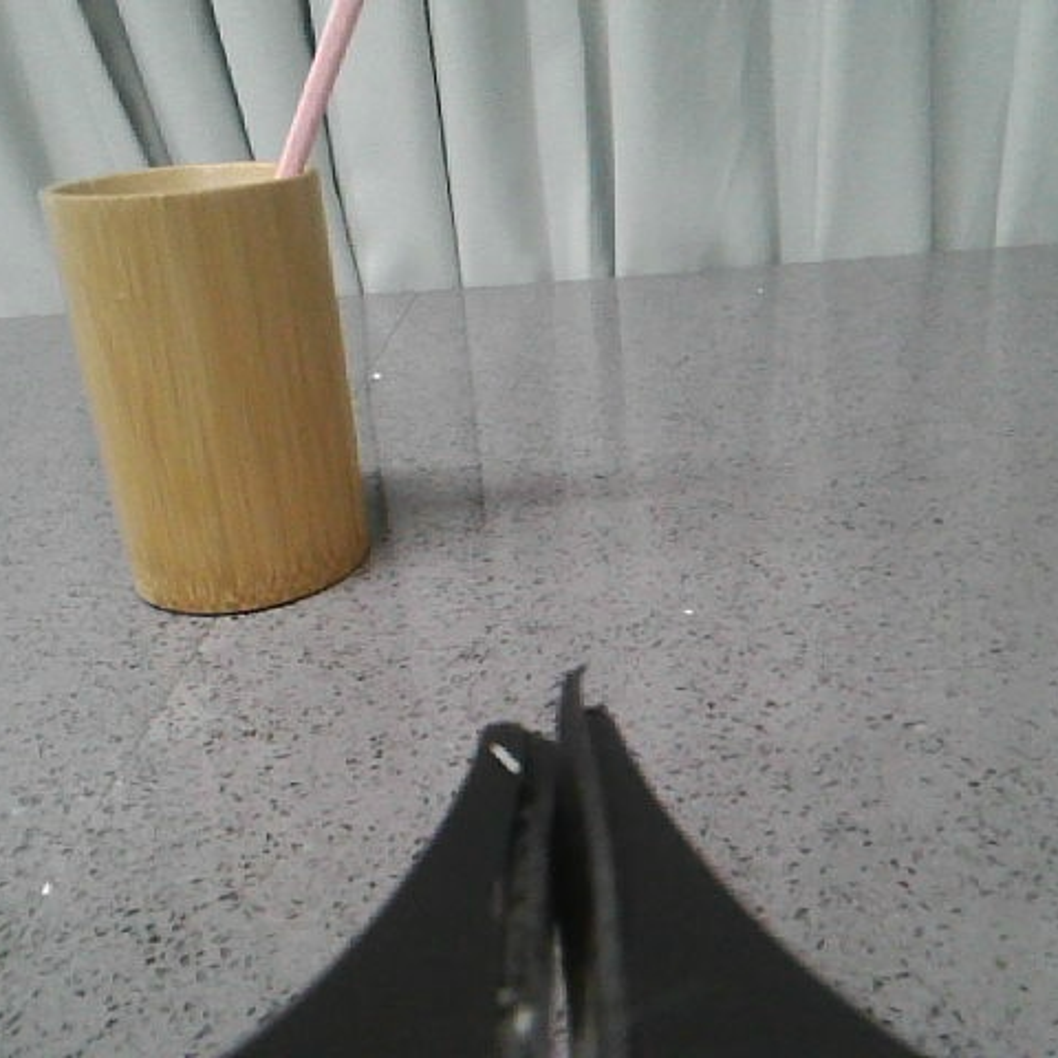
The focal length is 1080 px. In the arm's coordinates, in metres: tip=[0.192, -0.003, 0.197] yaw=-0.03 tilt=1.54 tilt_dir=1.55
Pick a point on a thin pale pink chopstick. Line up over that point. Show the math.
Thin pale pink chopstick: pixel (318, 91)
Spot straight below the gripper: below the image
Error right in the image ~ -0.059 m
Error up in the image ~ 0.244 m
Image right, in the arm's axes = (cos(yaw), sin(yaw)) = (cos(-0.03), sin(-0.03)) = (1.000, -0.030)
Image up, in the arm's axes = (-sin(yaw), cos(yaw)) = (0.030, 1.000)
Move = error right * image right + error up * image up = -0.059 * (1.000, -0.030) + 0.244 * (0.030, 1.000) = (-0.052, 0.246) m
Target = tip + move = (0.192, -0.003) + (-0.052, 0.246) = (0.140, 0.243) m
Length of the move = sqrt((-0.052)**2 + 0.246**2) = 0.251 m
Lined up already (within 0.02 m)? 0.251 >= 0.02, so no
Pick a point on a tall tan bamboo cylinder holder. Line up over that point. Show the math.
Tall tan bamboo cylinder holder: pixel (221, 384)
Spot straight below the gripper: below the image
Error right in the image ~ -0.097 m
Error up in the image ~ 0.211 m
Image right, in the arm's axes = (cos(yaw), sin(yaw)) = (cos(-0.03), sin(-0.03)) = (1.000, -0.030)
Image up, in the arm's axes = (-sin(yaw), cos(yaw)) = (0.030, 1.000)
Move = error right * image right + error up * image up = -0.097 * (1.000, -0.030) + 0.211 * (0.030, 1.000) = (-0.091, 0.214) m
Target = tip + move = (0.192, -0.003) + (-0.091, 0.214) = (0.101, 0.211) m
Length of the move = sqrt((-0.091)**2 + 0.214**2) = 0.233 m
Lined up already (within 0.02 m)? 0.233 >= 0.02, so no
